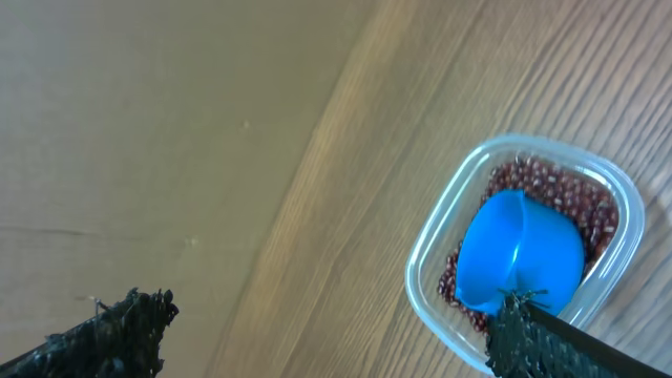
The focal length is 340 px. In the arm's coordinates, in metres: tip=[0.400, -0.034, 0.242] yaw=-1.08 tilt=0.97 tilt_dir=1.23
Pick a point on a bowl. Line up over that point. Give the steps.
Bowl: at (446, 224)
Going straight down, the gripper lands at: (512, 288)
Offset right in the picture ≈ -0.058 m
Offset up in the picture ≈ 0.046 m
Picture right, in the arm's axes = (cos(yaw), sin(yaw)) = (cos(-1.08), sin(-1.08)) = (0.471, -0.882)
Picture up, in the arm's axes = (-sin(yaw), cos(yaw)) = (0.882, 0.471)
Move = offset right · picture right + offset up · picture up = -0.058 · (0.471, -0.882) + 0.046 · (0.882, 0.471) = (0.013, 0.073) m
New position = tip + move = (0.400, -0.034) + (0.013, 0.073) = (0.413, 0.039) m
Distance to move = √(0.013² + 0.073²) = 0.074 m
Lined up before moving (within 0.02 m)? 0.074 ≥ 0.02, so no
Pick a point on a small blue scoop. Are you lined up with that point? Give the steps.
Small blue scoop: at (521, 252)
Going straight down, the gripper lands at: (512, 288)
Offset right in the picture ≈ 0.008 m
Offset up in the picture ≈ 0.021 m
Picture right, in the arm's axes = (cos(yaw), sin(yaw)) = (cos(-1.08), sin(-1.08)) = (0.471, -0.882)
Picture up, in the arm's axes = (-sin(yaw), cos(yaw)) = (0.882, 0.471)
Move = offset right · picture right + offset up · picture up = 0.008 · (0.471, -0.882) + 0.021 · (0.882, 0.471) = (0.022, 0.003) m
New position = tip + move = (0.400, -0.034) + (0.022, 0.003) = (0.422, -0.031) m
Distance to move = √(0.022² + 0.003²) = 0.022 m
Lined up (within 0.02 m)? 0.022 ≥ 0.02, so no
